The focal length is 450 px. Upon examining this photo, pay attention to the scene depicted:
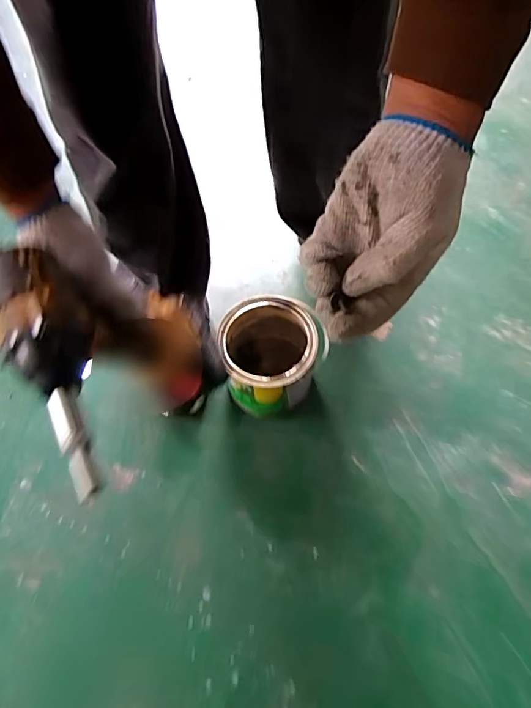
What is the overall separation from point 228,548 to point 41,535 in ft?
1.023

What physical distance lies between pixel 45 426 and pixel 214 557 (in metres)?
0.392

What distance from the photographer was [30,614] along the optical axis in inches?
26.98

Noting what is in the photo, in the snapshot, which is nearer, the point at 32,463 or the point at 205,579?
the point at 205,579

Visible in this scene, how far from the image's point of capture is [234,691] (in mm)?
643

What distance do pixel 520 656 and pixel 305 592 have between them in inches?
12.70

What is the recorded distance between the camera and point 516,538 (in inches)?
29.07

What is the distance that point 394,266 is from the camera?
0.303 meters

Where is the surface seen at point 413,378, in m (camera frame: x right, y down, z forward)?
(0.281, 0.046, 0.846)

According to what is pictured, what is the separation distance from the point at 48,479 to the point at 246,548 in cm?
36.7

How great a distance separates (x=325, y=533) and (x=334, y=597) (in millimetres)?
91

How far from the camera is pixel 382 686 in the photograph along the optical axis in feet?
2.077

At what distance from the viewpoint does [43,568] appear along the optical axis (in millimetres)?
721

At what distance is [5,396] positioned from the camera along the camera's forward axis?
2.780 ft

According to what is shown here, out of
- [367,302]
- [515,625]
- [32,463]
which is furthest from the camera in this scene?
[32,463]

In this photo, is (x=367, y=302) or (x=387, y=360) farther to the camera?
(x=387, y=360)

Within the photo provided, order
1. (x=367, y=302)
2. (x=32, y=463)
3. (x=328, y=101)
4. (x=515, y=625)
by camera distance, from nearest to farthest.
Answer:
1. (x=367, y=302)
2. (x=328, y=101)
3. (x=515, y=625)
4. (x=32, y=463)

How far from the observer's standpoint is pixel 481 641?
2.180 ft

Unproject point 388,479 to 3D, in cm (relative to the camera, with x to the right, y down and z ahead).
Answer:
(21.1, 21.4, 76.4)

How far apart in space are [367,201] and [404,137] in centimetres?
4.7

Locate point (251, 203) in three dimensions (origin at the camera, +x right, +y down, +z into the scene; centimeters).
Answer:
(-2.6, -26.9, 80.2)

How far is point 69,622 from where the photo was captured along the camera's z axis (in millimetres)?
683

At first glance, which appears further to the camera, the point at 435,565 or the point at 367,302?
the point at 435,565
